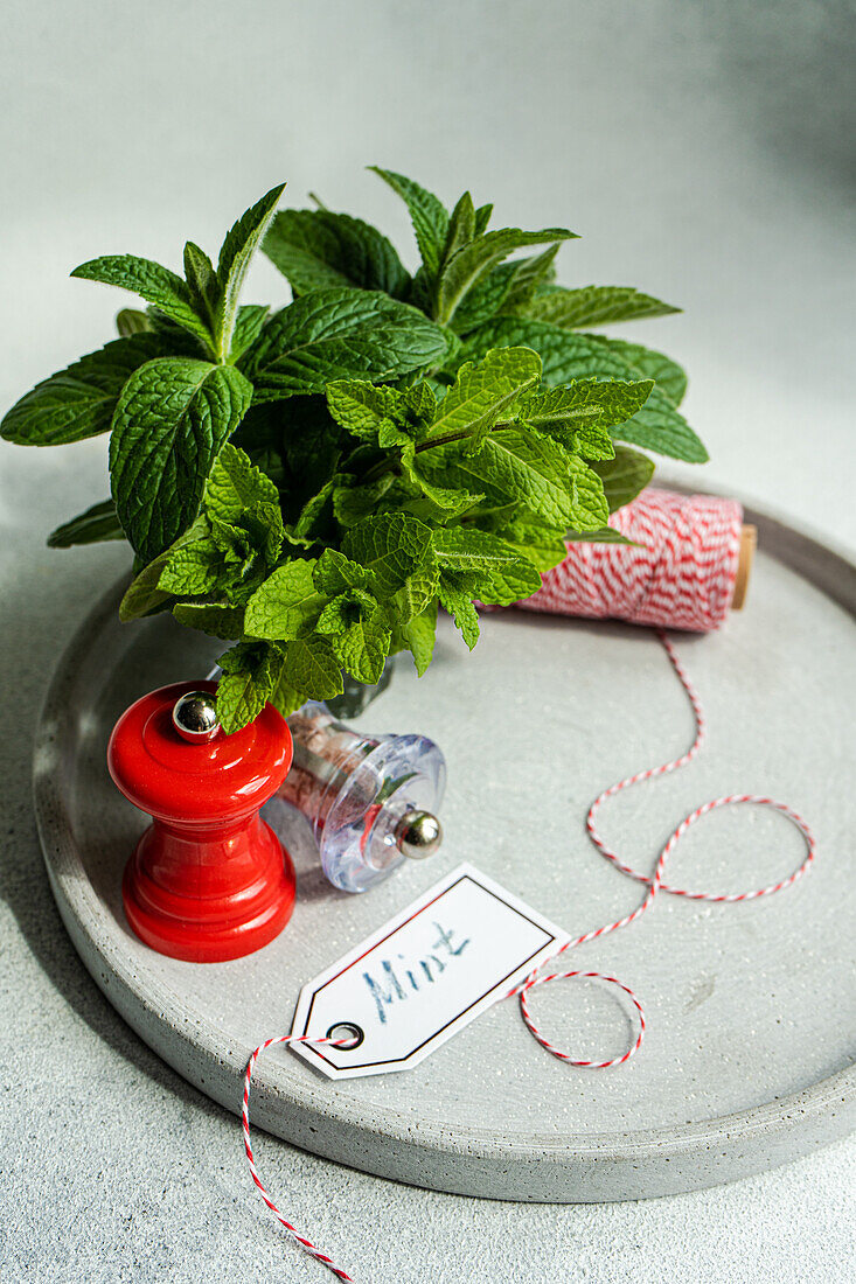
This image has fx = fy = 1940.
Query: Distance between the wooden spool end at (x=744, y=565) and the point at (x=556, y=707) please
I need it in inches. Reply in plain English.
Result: Approximately 3.4 inches.
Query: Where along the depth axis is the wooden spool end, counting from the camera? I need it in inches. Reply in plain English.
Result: That's 27.3 inches.
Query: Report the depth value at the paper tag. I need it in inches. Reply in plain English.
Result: 23.0 inches.
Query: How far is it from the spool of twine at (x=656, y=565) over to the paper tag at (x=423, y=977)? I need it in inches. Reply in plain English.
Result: approx 7.1 inches
